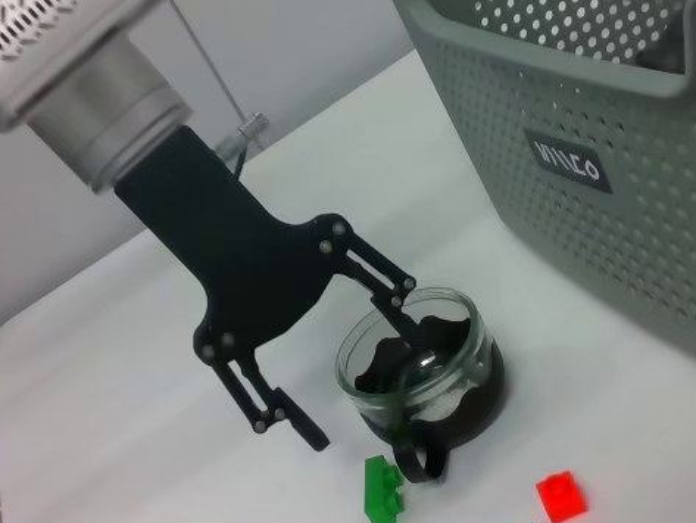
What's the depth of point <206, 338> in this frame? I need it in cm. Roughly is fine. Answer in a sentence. From the lens, point <206, 338> is about 41 cm away.
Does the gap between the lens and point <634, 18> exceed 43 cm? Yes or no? Yes.
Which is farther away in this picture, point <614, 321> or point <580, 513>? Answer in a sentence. Between point <614, 321> and point <580, 513>, the object deeper in the scene is point <614, 321>.
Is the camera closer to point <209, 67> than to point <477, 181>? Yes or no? No.
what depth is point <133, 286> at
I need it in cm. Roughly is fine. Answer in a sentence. The estimated depth of point <133, 286> from the camera is 74 cm.
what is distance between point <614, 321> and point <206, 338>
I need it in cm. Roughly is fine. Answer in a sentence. Measured in 3D, the distance from point <614, 321> to point <206, 338> is 20 cm.
